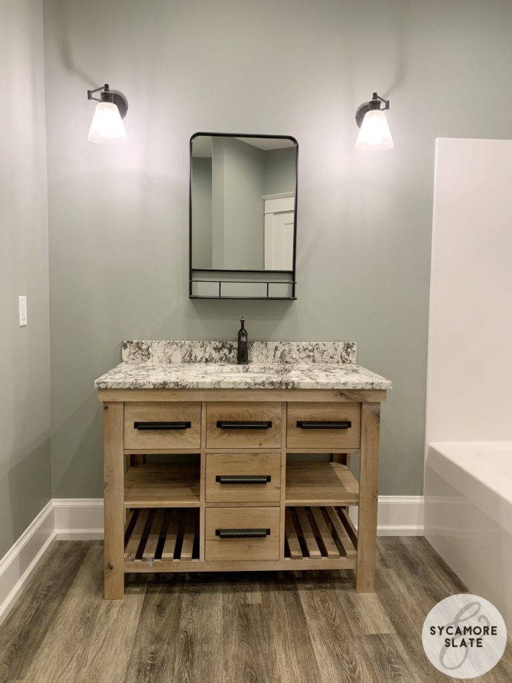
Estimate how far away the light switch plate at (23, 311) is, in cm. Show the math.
Opposite edges: (22, 295), (23, 327)
True span ≈ 13.1 cm
Apparent span = √((23 − 22)² + (327 − 295)²) = 32 px
Focal length ≈ 470 px
Distance = focal length × true span ÷ apparent span = 470 × 13.1 ÷ 32 = 192.4 cm
